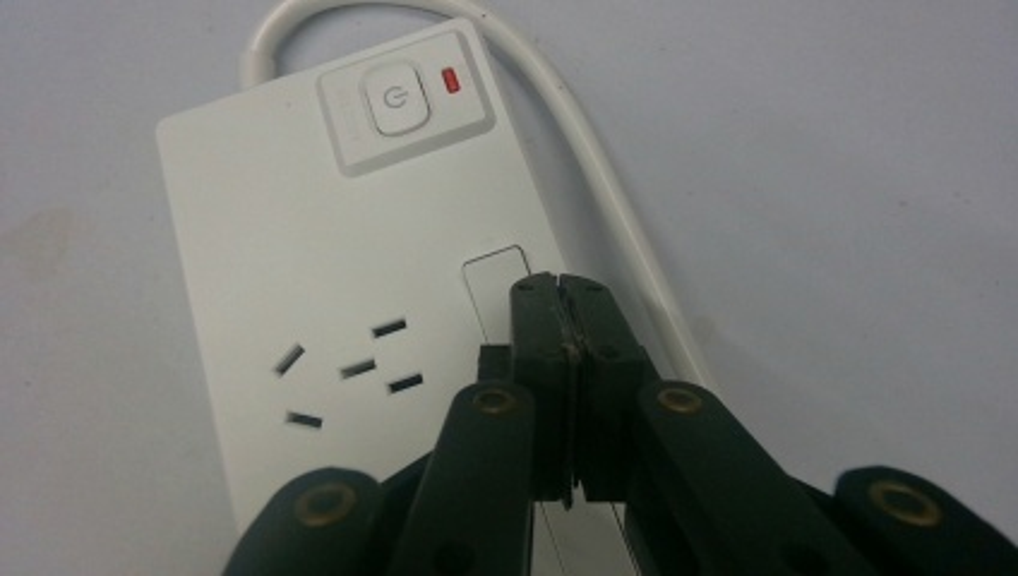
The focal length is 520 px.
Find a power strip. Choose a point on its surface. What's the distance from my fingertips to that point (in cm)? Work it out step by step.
Where the fingertips would meet: pixel (549, 318), depth ≈ 11.2 cm
Power strip: pixel (298, 289), depth ≈ 11.7 cm
Ahead = object depth - fingertip depth = 11.7 - 11.2 = 0.5 cm
Right of the fingertips ≈ -5.6 cm
Down from the fingertips ≈ -0.6 cm
Distance = √(ahead² + right² + down²) = √(0.5² + (-5.6)² + (-0.6)²) = 5.7 cm
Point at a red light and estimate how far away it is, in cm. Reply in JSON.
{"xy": [452, 80], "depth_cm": 12.1}
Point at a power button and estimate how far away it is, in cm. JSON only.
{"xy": [397, 99], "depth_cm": 12.0}
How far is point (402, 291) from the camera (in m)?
0.12
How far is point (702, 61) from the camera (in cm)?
14.9
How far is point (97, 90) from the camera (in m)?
0.16
